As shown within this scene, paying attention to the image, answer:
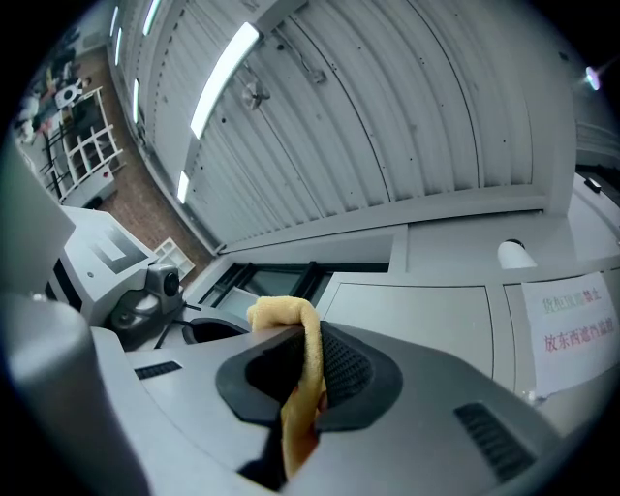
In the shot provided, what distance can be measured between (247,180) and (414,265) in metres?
2.059

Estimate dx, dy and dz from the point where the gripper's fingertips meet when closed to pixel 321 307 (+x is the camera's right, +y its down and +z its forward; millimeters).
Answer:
(25, 66, 180)

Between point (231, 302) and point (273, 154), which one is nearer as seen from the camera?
point (273, 154)

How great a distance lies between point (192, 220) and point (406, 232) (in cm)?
504.9

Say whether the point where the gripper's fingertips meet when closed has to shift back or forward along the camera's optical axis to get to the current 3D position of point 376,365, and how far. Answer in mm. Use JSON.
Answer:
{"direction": "back", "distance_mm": 55}

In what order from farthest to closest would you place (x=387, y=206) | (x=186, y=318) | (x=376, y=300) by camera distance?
(x=387, y=206) > (x=376, y=300) > (x=186, y=318)

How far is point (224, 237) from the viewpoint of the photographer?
372.1 cm

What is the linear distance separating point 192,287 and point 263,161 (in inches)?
142.22

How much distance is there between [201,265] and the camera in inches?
153.22

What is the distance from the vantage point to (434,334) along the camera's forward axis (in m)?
0.145

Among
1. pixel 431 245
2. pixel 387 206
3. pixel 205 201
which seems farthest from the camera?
pixel 205 201

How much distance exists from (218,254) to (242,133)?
389.1 centimetres

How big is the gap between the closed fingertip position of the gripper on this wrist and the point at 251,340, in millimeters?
46

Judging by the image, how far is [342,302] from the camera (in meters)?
0.271

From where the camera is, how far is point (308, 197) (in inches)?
60.59

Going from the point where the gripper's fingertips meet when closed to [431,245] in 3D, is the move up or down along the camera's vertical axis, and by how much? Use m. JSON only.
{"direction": "up", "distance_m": 0.074}

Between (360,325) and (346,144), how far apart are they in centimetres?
124.5

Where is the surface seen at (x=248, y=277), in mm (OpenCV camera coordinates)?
(-1305, 585, 2835)

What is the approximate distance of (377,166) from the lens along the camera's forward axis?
1012 millimetres

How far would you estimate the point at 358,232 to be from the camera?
1.253m

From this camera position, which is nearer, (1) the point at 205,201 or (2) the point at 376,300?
(2) the point at 376,300

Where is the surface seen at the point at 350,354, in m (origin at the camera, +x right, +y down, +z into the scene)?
(0.019, 0.054, 0.065)

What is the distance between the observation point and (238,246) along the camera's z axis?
3.202 metres

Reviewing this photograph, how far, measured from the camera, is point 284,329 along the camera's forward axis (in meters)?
0.091

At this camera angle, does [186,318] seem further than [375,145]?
No

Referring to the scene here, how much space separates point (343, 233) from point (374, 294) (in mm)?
1148

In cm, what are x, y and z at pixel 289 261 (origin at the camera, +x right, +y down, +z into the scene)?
(-33.1, 17.3, 206.8)
